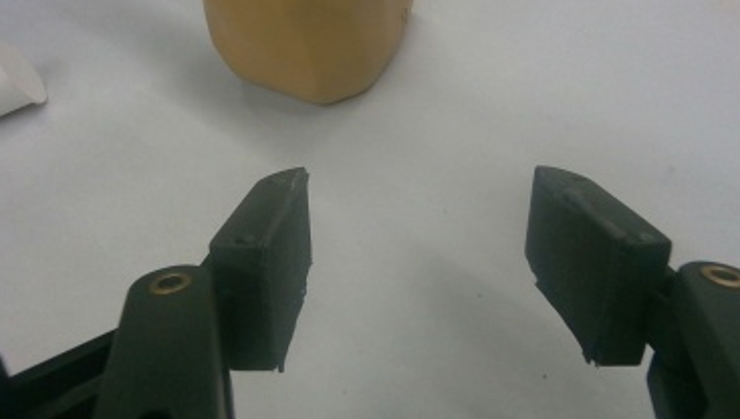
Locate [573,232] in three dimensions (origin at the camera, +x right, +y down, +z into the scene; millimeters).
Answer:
(39, 4, 81)

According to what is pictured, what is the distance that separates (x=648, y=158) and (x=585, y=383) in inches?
3.28

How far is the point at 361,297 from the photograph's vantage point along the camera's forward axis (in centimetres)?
13.9

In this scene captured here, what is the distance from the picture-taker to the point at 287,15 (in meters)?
0.13

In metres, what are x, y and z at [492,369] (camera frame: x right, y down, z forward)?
(0.035, 0.046, 0.125)

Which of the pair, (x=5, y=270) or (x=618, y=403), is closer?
(x=618, y=403)

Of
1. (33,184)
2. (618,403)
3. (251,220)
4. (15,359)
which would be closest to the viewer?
(251,220)

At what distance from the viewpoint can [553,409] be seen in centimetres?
11.8

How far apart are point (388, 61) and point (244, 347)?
132mm

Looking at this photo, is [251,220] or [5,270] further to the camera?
[5,270]

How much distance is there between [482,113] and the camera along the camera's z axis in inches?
6.59

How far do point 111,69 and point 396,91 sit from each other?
130mm

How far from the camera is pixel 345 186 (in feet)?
0.52

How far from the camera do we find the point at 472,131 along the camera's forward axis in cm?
16.4

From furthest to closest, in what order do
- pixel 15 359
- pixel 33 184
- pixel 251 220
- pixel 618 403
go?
pixel 33 184 → pixel 15 359 → pixel 618 403 → pixel 251 220

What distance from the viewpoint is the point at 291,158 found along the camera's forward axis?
167 millimetres

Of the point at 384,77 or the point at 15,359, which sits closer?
the point at 15,359

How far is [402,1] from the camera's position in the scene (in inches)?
6.57

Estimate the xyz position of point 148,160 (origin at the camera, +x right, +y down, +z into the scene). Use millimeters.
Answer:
(-86, -19, 174)

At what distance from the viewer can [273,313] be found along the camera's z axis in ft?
0.25

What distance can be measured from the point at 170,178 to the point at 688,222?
0.18m

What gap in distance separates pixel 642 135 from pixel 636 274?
0.11 metres

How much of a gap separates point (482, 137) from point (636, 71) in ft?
0.23
